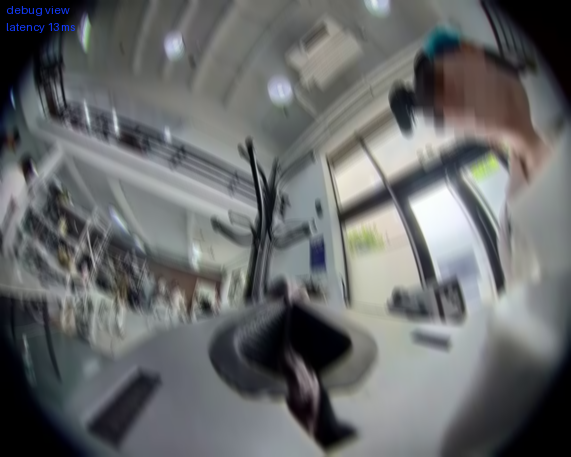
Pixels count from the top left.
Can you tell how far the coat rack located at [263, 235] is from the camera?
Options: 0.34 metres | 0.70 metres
0.34 metres
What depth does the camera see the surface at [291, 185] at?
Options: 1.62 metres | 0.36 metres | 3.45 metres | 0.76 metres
3.45 metres
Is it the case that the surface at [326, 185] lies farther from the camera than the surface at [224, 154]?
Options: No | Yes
No
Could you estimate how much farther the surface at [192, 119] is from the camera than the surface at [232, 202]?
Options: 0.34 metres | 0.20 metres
0.34 metres
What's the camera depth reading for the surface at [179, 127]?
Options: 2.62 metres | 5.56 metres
2.62 metres
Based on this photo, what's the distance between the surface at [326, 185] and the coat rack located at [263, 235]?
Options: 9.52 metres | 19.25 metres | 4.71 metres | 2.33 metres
2.33 metres
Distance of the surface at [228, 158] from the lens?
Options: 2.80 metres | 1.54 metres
2.80 metres
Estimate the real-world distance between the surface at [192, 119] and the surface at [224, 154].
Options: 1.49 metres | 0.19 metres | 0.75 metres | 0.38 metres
1.49 metres
